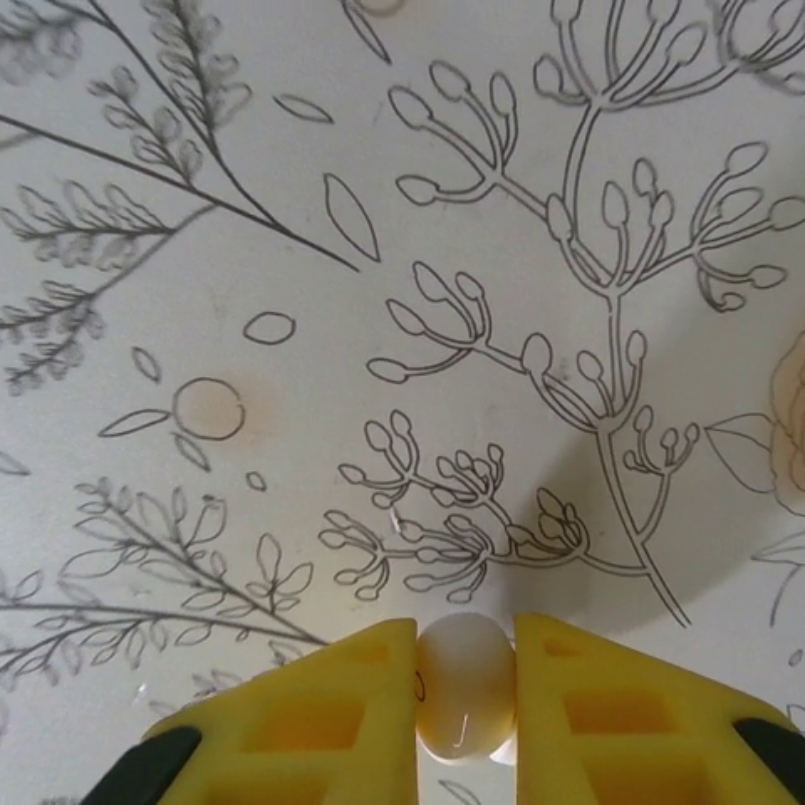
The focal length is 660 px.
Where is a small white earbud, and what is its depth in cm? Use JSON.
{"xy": [465, 680], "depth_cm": 8.8}
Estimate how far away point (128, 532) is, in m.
0.091
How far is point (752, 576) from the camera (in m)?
0.104
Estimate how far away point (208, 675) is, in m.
0.100
